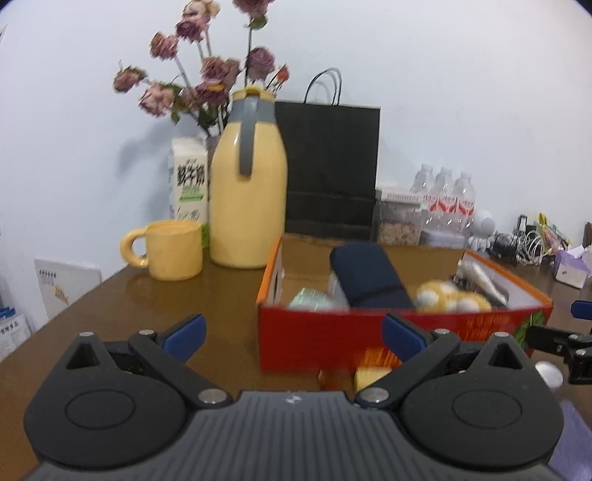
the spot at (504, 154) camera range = 62.7 cm.
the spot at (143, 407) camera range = 4.8 cm.
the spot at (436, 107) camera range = 60.7 cm.
